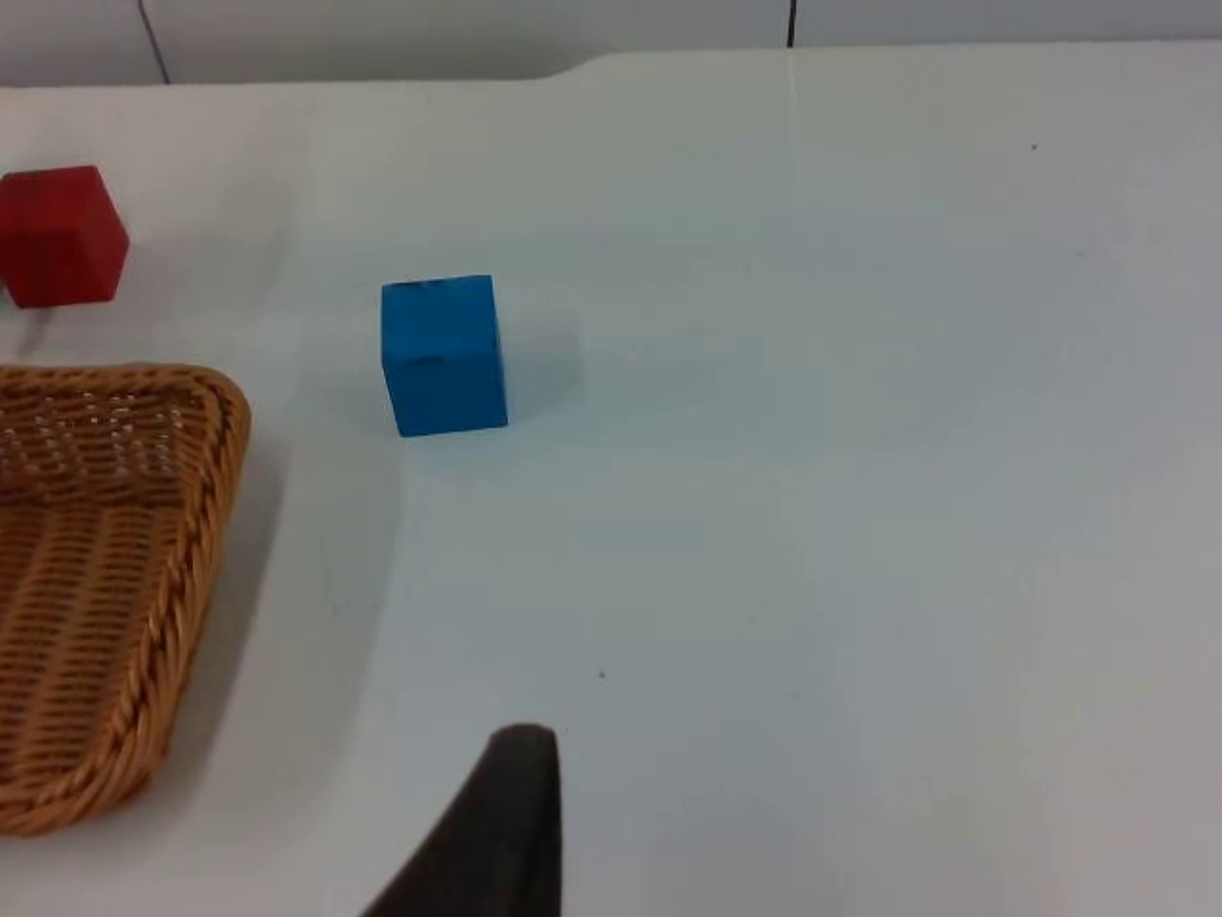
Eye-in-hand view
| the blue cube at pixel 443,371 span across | 5.0 centimeters. |
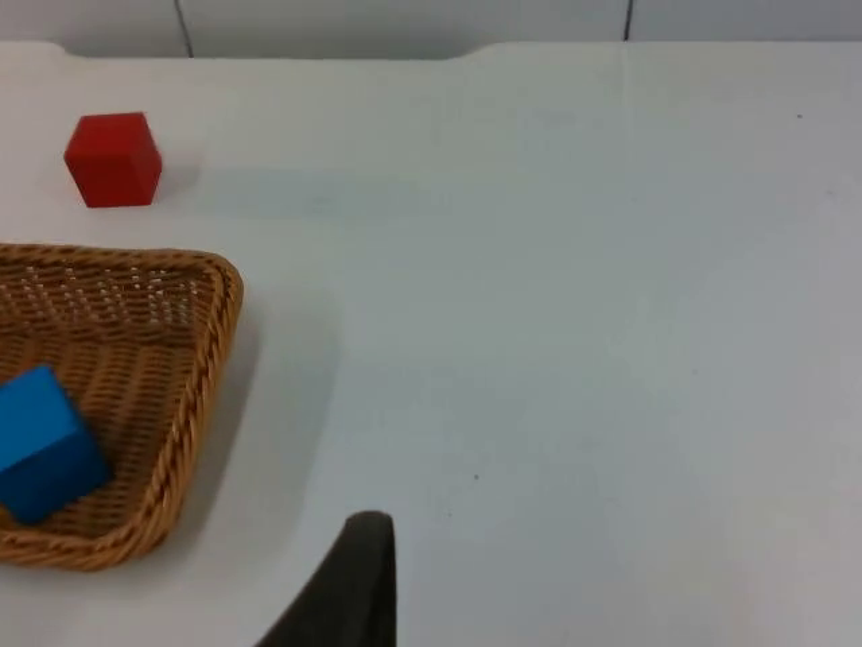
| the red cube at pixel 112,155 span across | 6.8 centimeters. |
